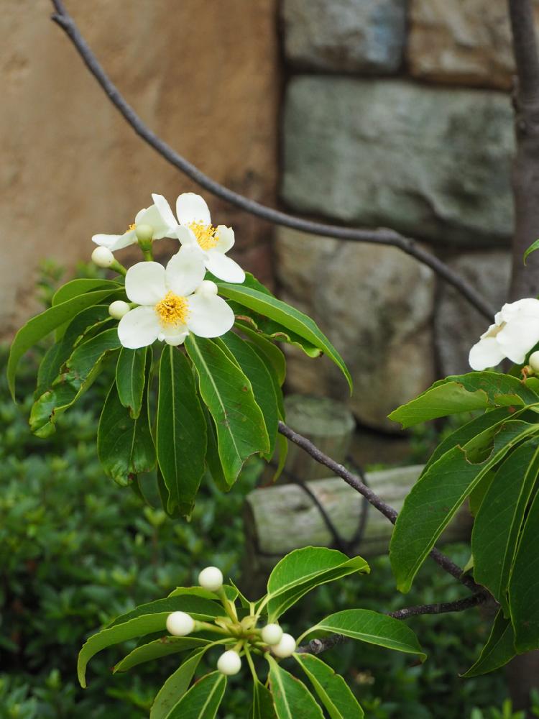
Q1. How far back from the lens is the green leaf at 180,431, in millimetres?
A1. 769 mm

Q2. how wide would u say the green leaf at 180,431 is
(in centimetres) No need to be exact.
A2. 3 cm

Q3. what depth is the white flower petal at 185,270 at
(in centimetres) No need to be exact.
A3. 73 cm

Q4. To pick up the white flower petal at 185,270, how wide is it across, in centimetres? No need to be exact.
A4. 2 cm

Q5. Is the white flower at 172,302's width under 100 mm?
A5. yes

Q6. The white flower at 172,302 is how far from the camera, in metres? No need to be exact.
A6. 0.72 m

